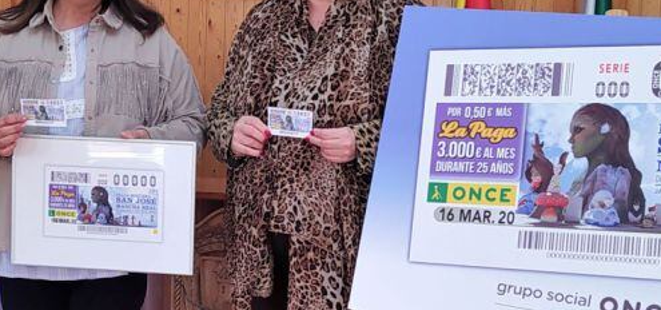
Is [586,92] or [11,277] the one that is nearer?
[586,92]

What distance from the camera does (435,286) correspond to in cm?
176

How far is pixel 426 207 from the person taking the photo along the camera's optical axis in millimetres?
1768

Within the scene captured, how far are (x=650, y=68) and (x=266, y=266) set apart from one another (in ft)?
2.58

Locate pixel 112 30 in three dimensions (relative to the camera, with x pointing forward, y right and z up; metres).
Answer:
(2.04, -0.47, 0.27)

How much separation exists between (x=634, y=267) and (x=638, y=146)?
0.20m

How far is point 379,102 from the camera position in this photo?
1904 millimetres

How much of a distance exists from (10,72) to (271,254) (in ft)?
2.25

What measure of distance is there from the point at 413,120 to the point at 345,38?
0.23m

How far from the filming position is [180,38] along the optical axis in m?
4.47

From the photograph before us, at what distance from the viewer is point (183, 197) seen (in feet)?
6.39

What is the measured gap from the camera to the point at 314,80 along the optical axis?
189 cm

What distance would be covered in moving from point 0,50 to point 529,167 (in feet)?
3.67

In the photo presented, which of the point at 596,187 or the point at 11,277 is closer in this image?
the point at 596,187

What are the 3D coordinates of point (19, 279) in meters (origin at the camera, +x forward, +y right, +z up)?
(2.01, -0.67, -0.27)

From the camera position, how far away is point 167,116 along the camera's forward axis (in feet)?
6.90

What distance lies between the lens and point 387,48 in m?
1.90

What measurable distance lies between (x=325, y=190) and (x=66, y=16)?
695mm

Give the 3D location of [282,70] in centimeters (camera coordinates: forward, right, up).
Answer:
(193, -10, 17)

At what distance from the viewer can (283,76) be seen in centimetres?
193
